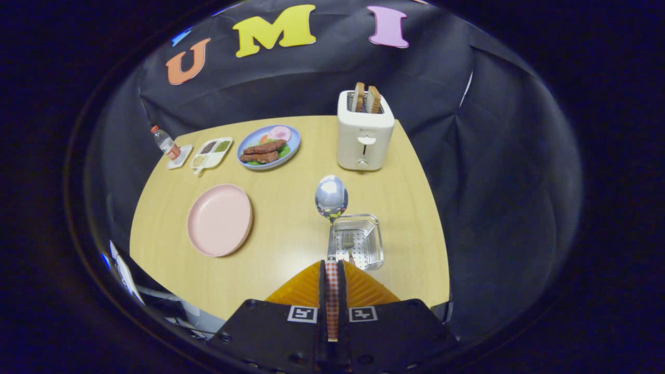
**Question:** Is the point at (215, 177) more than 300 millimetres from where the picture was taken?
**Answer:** Yep

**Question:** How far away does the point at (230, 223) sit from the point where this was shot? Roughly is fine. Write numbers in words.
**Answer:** Three hundred forty-three millimetres

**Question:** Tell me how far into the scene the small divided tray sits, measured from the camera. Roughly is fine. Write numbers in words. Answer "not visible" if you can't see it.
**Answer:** Four hundred seventy-eight millimetres

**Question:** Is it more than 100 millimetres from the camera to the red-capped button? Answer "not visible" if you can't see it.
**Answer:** not visible

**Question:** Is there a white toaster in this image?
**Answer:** Yep

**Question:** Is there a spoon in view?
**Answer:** Yep

